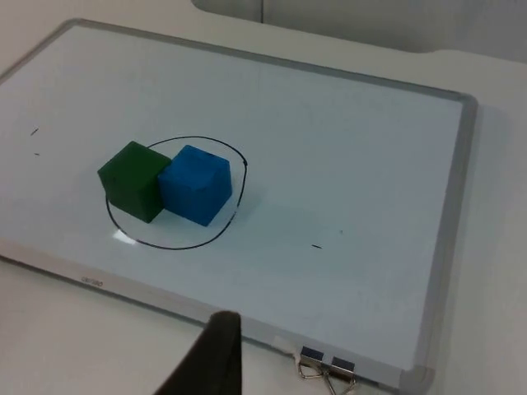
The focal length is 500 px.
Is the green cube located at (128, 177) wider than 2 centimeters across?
Yes

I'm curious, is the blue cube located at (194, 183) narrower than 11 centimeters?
Yes

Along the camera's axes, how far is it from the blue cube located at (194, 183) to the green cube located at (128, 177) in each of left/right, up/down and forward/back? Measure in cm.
Left by 6 centimeters, up by 1 centimeter and forward by 1 centimeter

